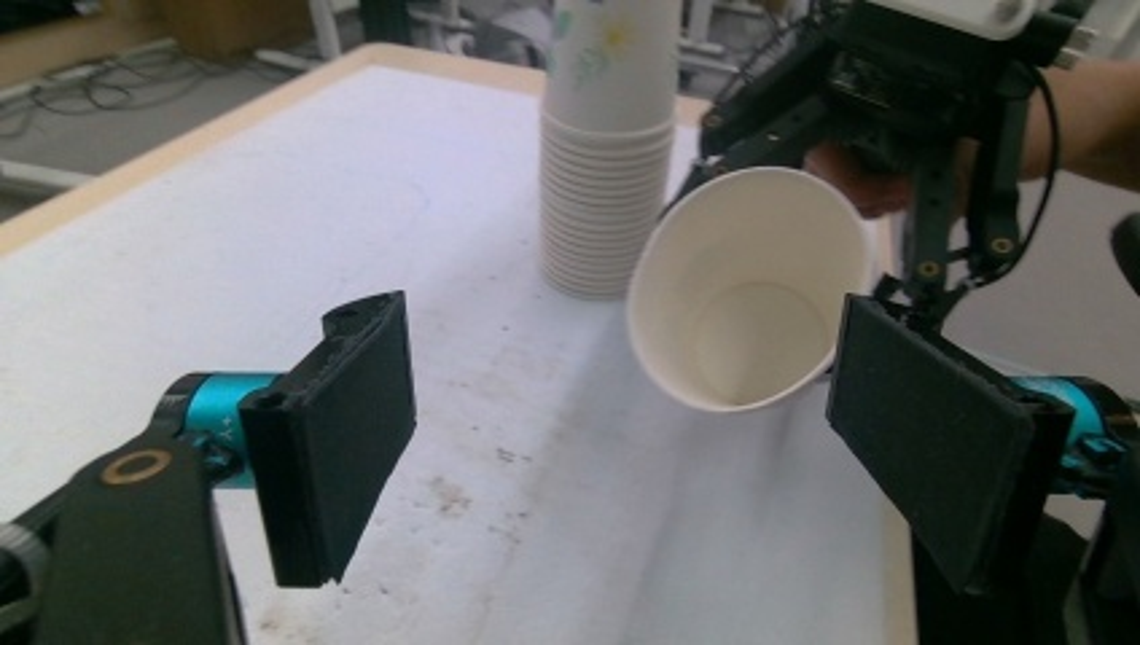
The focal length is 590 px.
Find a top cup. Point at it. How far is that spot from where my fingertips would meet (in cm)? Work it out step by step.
Where the fingertips would meet: at (620, 360), depth ≈ 11.4 cm
Top cup: at (611, 68), depth ≈ 26.0 cm
Forward = object depth − fingertip depth = 26.0 − 11.4 = 14.6 cm
Right of the fingertips ≈ 0.9 cm
Down from the fingertips ≈ -12.1 cm
Total distance = √(forward² + right² + down²) = √(14.6² + 0.9² + (-12.1)²) = 19.0 cm
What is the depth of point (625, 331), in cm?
32.9
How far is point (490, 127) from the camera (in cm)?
51.4
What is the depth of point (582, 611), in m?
0.217
